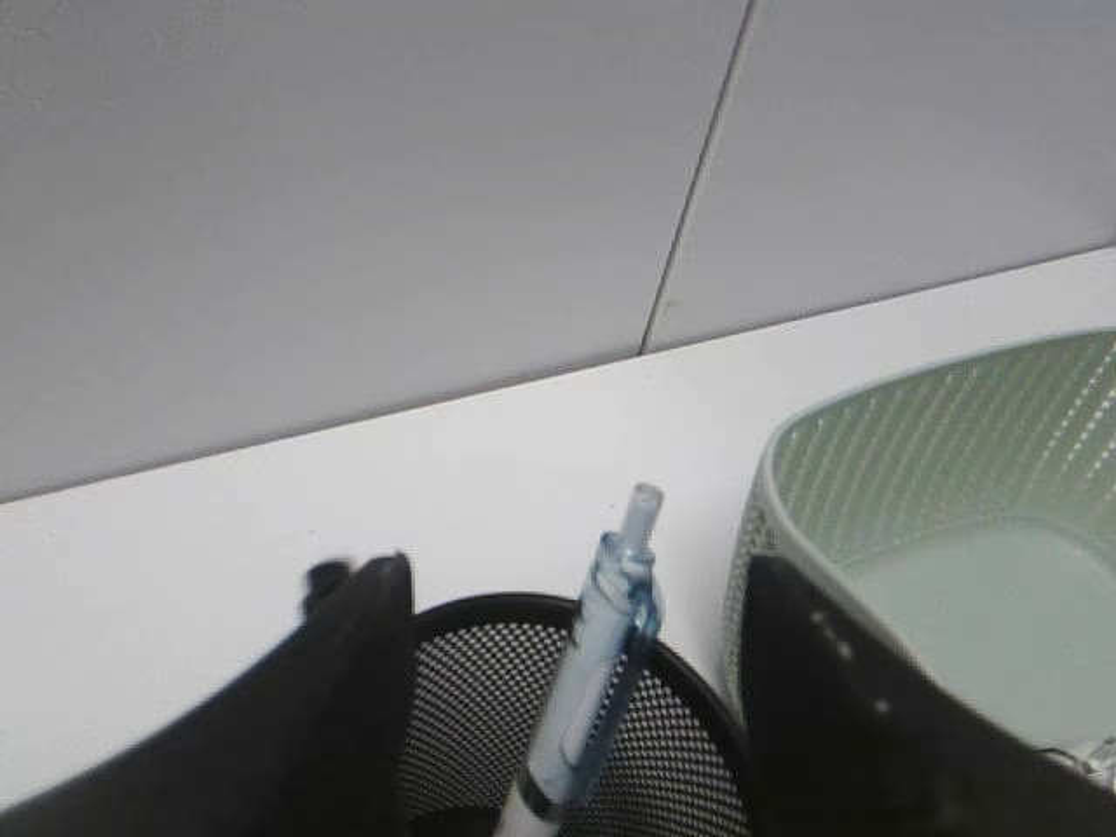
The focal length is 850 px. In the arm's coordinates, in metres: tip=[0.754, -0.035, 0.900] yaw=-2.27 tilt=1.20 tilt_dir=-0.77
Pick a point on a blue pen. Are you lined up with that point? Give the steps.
Blue pen: at (602, 691)
Where the gripper would land if lowered straight down: (516, 799)
Offset right in the picture ≈ 0.013 m
Offset up in the picture ≈ 0.014 m
Picture right, in the arm's axes = (cos(yaw), sin(yaw)) = (cos(-2.27), sin(-2.27)) = (-0.644, -0.765)
Picture up, in the arm's axes = (-sin(yaw), cos(yaw)) = (0.765, -0.644)
Move = offset right * picture right + offset up * picture up = 0.013 * (-0.644, -0.765) + 0.014 * (0.765, -0.644) = (0.002, -0.019) m
Goal = tip + move = (0.754, -0.035) + (0.002, -0.019) = (0.756, -0.054) m
Distance to move = sqrt(0.002^2 + (-0.019)^2) = 0.019 m
Lined up (within 0.02 m)? 0.019 < 0.02, so yes
